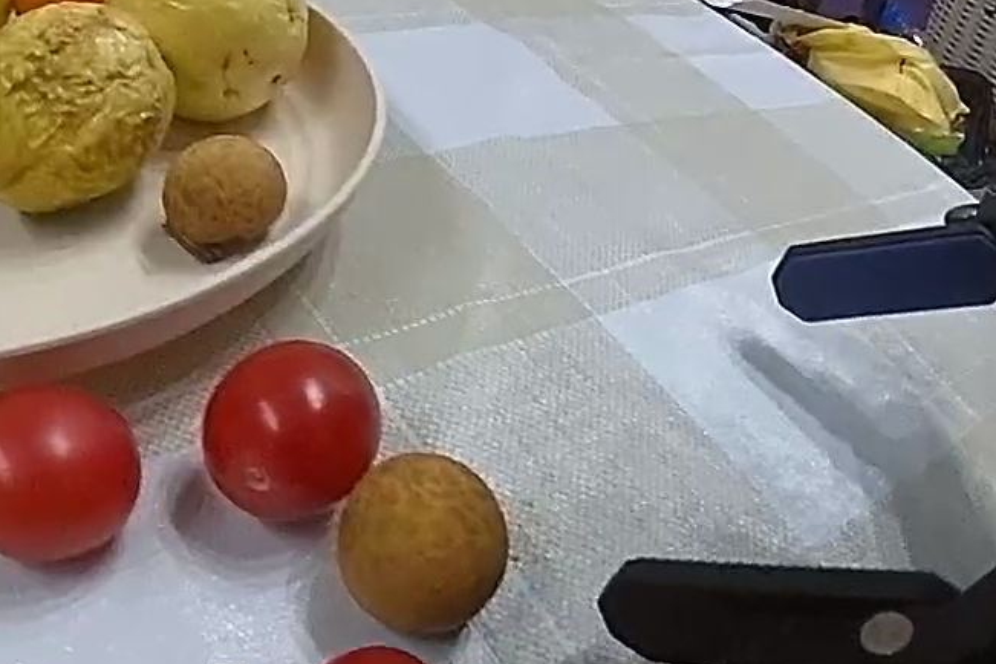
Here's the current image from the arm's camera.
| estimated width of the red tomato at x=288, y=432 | 32 mm |
